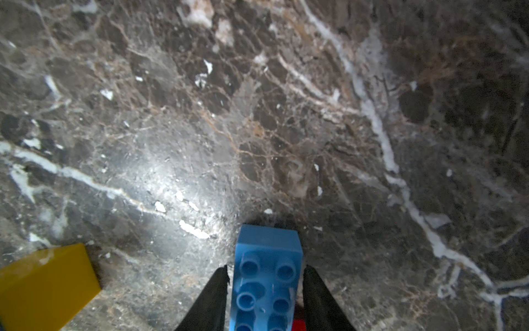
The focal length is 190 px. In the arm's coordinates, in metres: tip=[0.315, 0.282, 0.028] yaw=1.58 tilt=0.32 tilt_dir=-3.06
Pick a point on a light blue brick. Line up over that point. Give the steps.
Light blue brick: at (269, 253)
Going straight down, the gripper lands at: (262, 276)
Offset right in the image ≈ 0.003 m
Offset up in the image ≈ 0.016 m
Image right, in the arm's axes = (cos(yaw), sin(yaw)) = (cos(1.58), sin(1.58)) = (-0.009, 1.000)
Image up, in the arm's axes = (-sin(yaw), cos(yaw)) = (-1.000, -0.009)
Move = offset right · image right + offset up · image up = 0.003 · (-0.009, 1.000) + 0.016 · (-1.000, -0.009) = (-0.016, 0.003) m
Goal = tip + move = (0.315, 0.282) + (-0.016, 0.003) = (0.299, 0.285) m
Distance to move = √((-0.016)² + 0.003²) = 0.016 m
Already lined up (within 0.02 m)? 0.016 < 0.02, so yes
